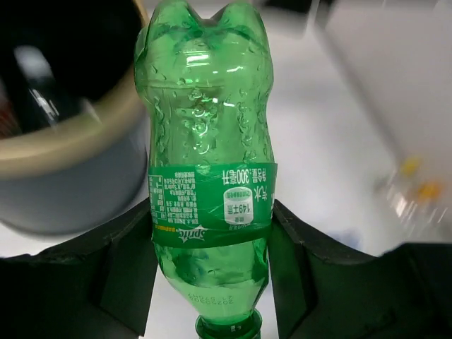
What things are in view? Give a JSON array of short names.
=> ["upside-down plastic bottle", "black gripper fingers", "round container with a tan rim", "white surface", "blurry clear and orange item"]
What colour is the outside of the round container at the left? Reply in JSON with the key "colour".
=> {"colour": "grey"}
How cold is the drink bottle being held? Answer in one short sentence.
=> I can't tell its temperature from the photo.
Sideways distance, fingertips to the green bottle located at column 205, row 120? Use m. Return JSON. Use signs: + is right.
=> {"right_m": -0.002}
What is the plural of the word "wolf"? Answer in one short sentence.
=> The plural of "wolf" is "wolves".
